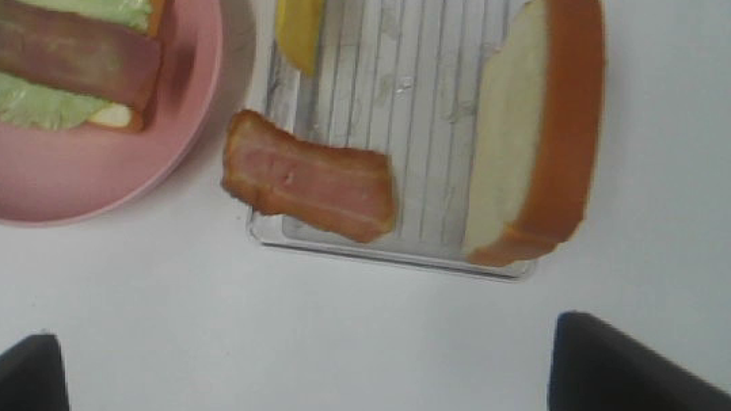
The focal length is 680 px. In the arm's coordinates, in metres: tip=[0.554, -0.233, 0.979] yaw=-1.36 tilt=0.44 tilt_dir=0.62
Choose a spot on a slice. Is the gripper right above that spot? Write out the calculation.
Slice: pixel (543, 83)
Where the gripper would land: (370, 270)
Error right in the picture: about 0.064 m
Error up in the picture: about 0.073 m
Picture right, in the arm's axes = (cos(yaw), sin(yaw)) = (cos(-1.36), sin(-1.36)) = (0.209, -0.978)
Picture up, in the arm's axes = (-sin(yaw), cos(yaw)) = (0.978, 0.209)
Move = error right * picture right + error up * picture up = 0.064 * (0.209, -0.978) + 0.073 * (0.978, 0.209) = (0.085, -0.047) m
Goal = tip + move = (0.554, -0.233) + (0.085, -0.047) = (0.639, -0.280) m
Length of the move = sqrt(0.085^2 + (-0.047)^2) = 0.097 m
Lined up (within 0.02 m)? 0.097 >= 0.02, so no
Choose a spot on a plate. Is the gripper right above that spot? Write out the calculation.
Plate: pixel (15, 175)
Where the gripper would land: (370, 270)
Error right in the picture: about -0.206 m
Error up in the picture: about 0.053 m
Picture right, in the arm's axes = (cos(yaw), sin(yaw)) = (cos(-1.36), sin(-1.36)) = (0.209, -0.978)
Picture up, in the arm's axes = (-sin(yaw), cos(yaw)) = (0.978, 0.209)
Move = error right * picture right + error up * picture up = -0.206 * (0.209, -0.978) + 0.053 * (0.978, 0.209) = (0.009, 0.213) m
Goal = tip + move = (0.554, -0.233) + (0.009, 0.213) = (0.563, -0.020) m
Length of the move = sqrt(0.009^2 + 0.213^2) = 0.213 m
Lined up (within 0.02 m)? 0.213 >= 0.02, so no
